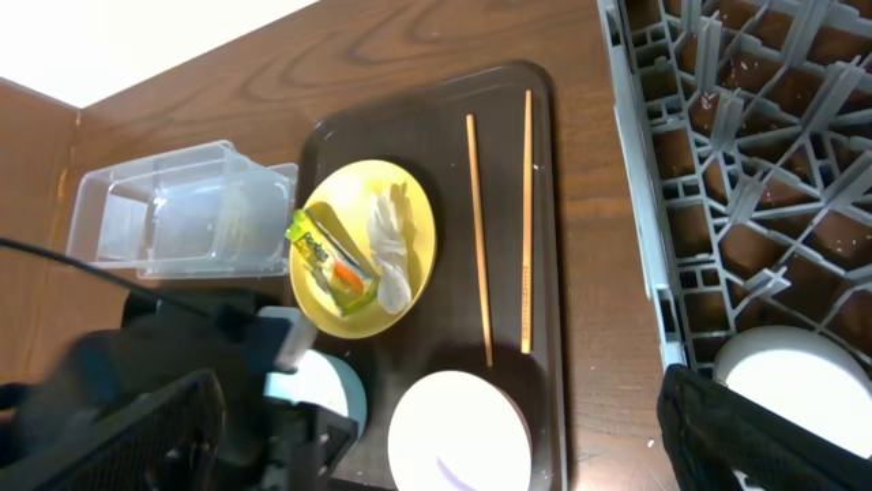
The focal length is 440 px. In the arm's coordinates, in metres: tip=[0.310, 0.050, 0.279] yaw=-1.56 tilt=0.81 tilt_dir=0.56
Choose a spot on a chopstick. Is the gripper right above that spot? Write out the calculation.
Chopstick: at (470, 117)
Going straight down, the gripper lands at: (614, 367)
Gap right in the image ≈ -0.112 m
Gap up in the image ≈ 0.235 m
Image right, in the arm's axes = (cos(yaw), sin(yaw)) = (cos(-1.56), sin(-1.56)) = (0.011, -1.000)
Image up, in the arm's axes = (-sin(yaw), cos(yaw)) = (1.000, 0.011)
Move = gap right · image right + gap up · image up = -0.112 · (0.011, -1.000) + 0.235 · (1.000, 0.011) = (0.234, 0.115) m
Target = tip + move = (0.310, 0.050) + (0.234, 0.115) = (0.544, 0.165) m
Distance to move = √(0.234² + 0.115²) = 0.261 m
Lined up (within 0.02 m)? 0.261 ≥ 0.02, so no
